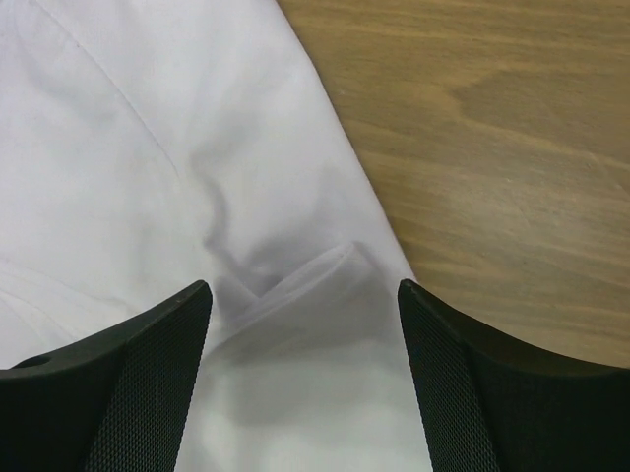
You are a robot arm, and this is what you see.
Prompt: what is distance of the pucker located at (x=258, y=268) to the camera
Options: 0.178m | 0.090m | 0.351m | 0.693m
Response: 0.178m

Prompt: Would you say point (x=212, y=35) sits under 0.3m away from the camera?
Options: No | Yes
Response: Yes

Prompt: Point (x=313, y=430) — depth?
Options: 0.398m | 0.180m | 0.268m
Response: 0.180m

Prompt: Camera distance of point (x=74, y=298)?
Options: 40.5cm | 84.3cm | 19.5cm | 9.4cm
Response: 19.5cm

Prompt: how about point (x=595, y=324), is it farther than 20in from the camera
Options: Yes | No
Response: No

